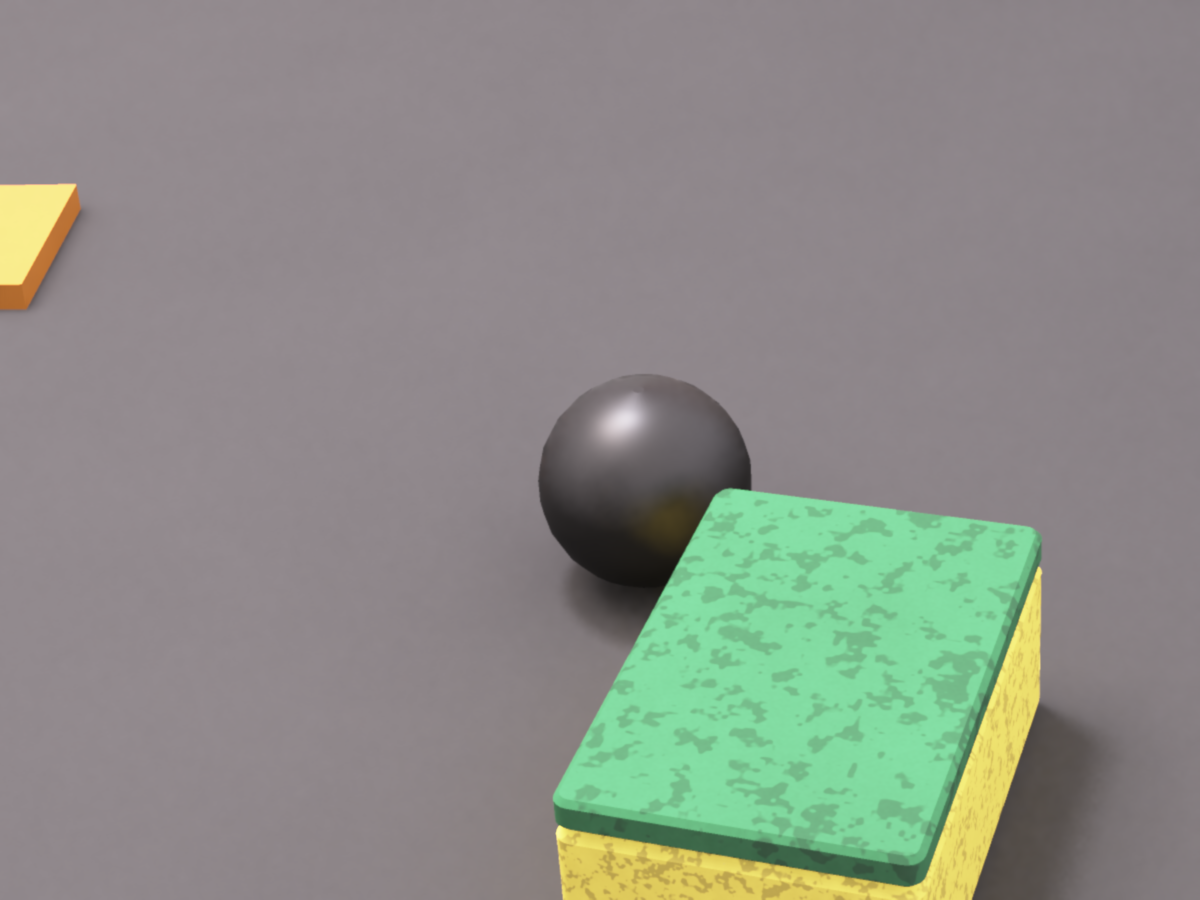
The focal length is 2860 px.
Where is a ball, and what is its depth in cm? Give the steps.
Location: (637, 475)
Endpoints: (566, 552), (708, 395)
Apparent size = √((708 − 566)² + (552 − 395)²) = 212 px
Physical size ≈ 3.9 cm
Depth = focal length × physical size ÷ apparent size = 2860 × 3.9 ÷ 212 = 52.6 cm
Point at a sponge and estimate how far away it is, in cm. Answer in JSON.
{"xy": [812, 711], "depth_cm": 44.3}
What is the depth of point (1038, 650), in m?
0.491
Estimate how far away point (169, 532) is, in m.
0.566
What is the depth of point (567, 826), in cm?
43.1
